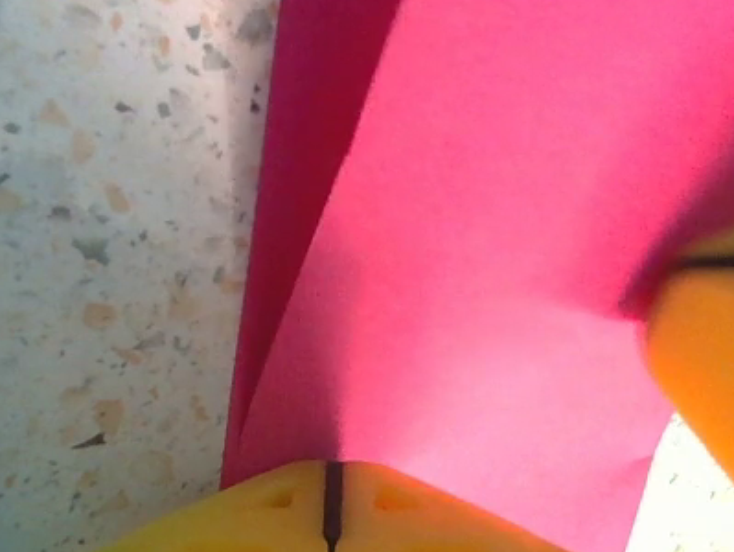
### Is the surface at column 8, row 411 in front of the surface at column 602, row 418, as seen from the camera? Return a boolean.
true

### Is the surface at column 13, row 402 in front of the surface at column 359, row 413, as seen from the camera? Return a boolean.
true

### Depth of the folded pink paper sheet at column 527, row 109 from the viewer? Report lengths in centimeters. A rough figure will do. Write numbers in words.
nine centimetres

### Estimate the distance between the camera and the surface at column 118, row 381. Report lengths in centimeters. A rough figure will do. Write numbers in words.
seven centimetres

### Taking 3 centimetres as the threshold, is the surface at column 319, row 197 beyond it from the camera? Return a boolean.
true

### camera to the surface at column 519, row 96 distance pls
Report lengths in centimeters. A rough figure will do. Write numbers in words.
eight centimetres

### Taking depth into account, what's the distance between the surface at column 8, row 411 and the surface at column 519, row 96? Report lengths in centimeters. A rough figure will do. Write numbers in words.
six centimetres

